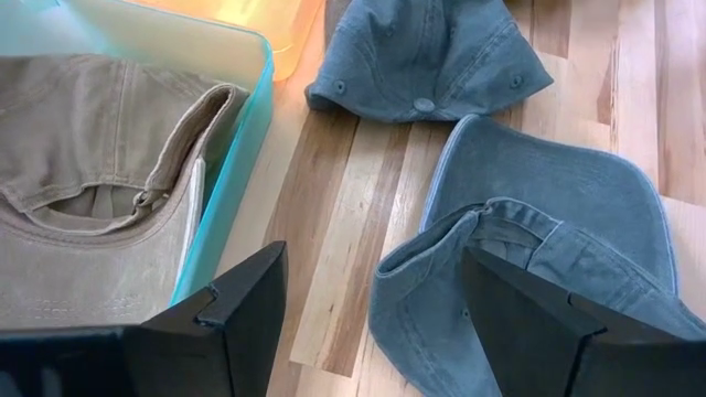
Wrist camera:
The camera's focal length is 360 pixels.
Query: What depth does the camera see the spot at pixel column 286, row 119 at?
[A] 30 cm [B] 18 cm [C] 52 cm
Result: A
Query: Between the spot at pixel column 459, row 45 and the spot at pixel column 201, row 146, what's closest to the camera?
[A] the spot at pixel column 201, row 146 [B] the spot at pixel column 459, row 45
Result: A
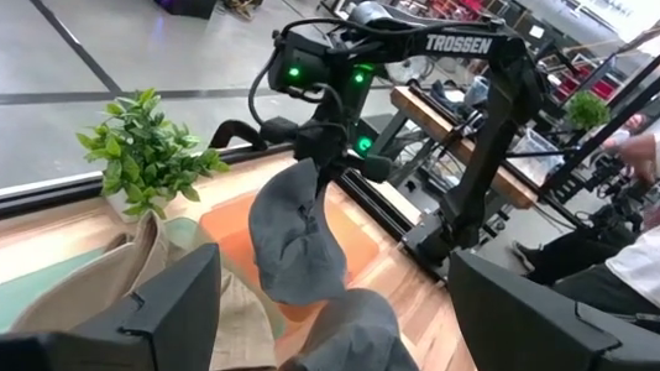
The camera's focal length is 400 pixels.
Query: What depth does the camera see the spot at pixel column 350, row 249 at?
[A] 74 cm [B] 11 cm [C] 21 cm [D] 39 cm
Result: A
Query: Between the spot at pixel column 366, row 125 and the spot at pixel column 522, row 56, what's closest to the camera?
[A] the spot at pixel column 522, row 56 [B] the spot at pixel column 366, row 125
Result: A
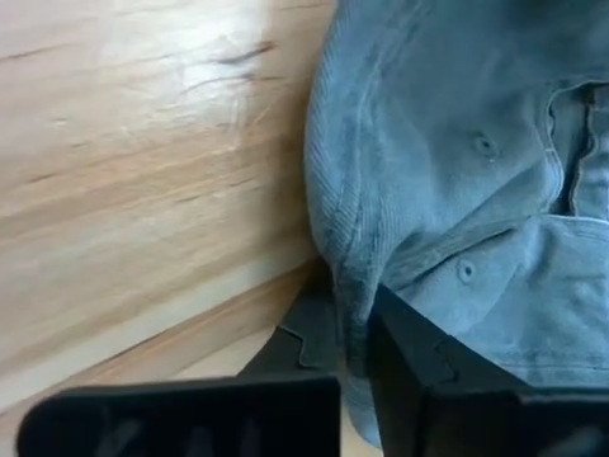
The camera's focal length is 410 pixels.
Query: What depth does the camera see the spot at pixel column 199, row 206 at?
[A] 5 cm [B] 8 cm
Result: B
Query: Between the spot at pixel column 461, row 198 and the spot at pixel column 255, row 227, what's closest to the camera?
[A] the spot at pixel column 255, row 227 [B] the spot at pixel column 461, row 198
Result: A
